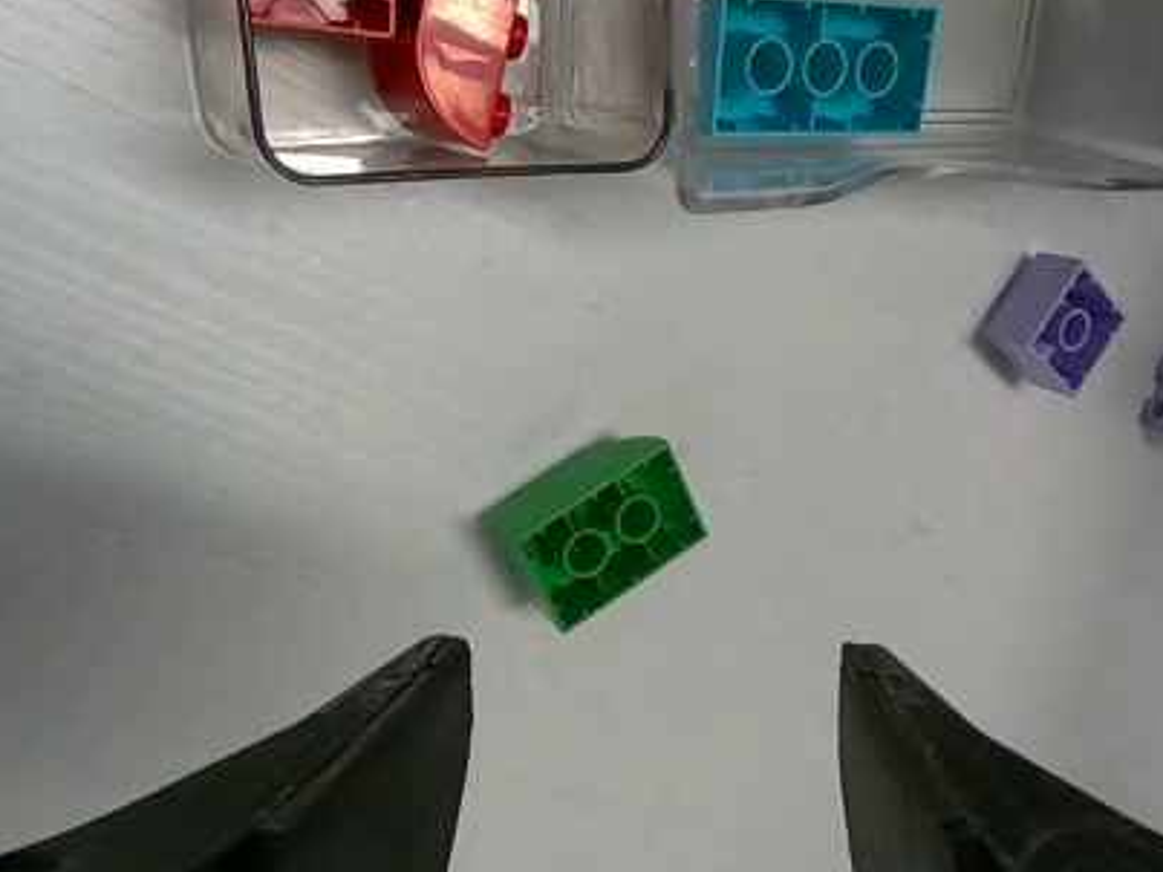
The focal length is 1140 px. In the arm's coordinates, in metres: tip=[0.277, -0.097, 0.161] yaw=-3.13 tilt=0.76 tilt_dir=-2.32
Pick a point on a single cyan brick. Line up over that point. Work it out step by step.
Single cyan brick: at (812, 62)
Spot straight below the gripper: (328, 420)
Error right in the picture ≈ 0.119 m
Error up in the picture ≈ 0.080 m
Picture right, in the arm's axes = (cos(yaw), sin(yaw)) = (cos(-3.13), sin(-3.13)) = (-1.000, -0.012)
Picture up, in the arm's axes = (-sin(yaw), cos(yaw)) = (0.012, -1.000)
Move = error right × picture right + error up × picture up = 0.119 × (-1.000, -0.012) + 0.080 × (0.012, -1.000) = (-0.118, -0.081) m
New position = tip + move = (0.277, -0.097) + (-0.118, -0.081) = (0.159, -0.178) m
Length of the move = √((-0.118)² + (-0.081)²) = 0.143 m
Already lined up (within 0.02 m)? 0.143 ≥ 0.02, so no
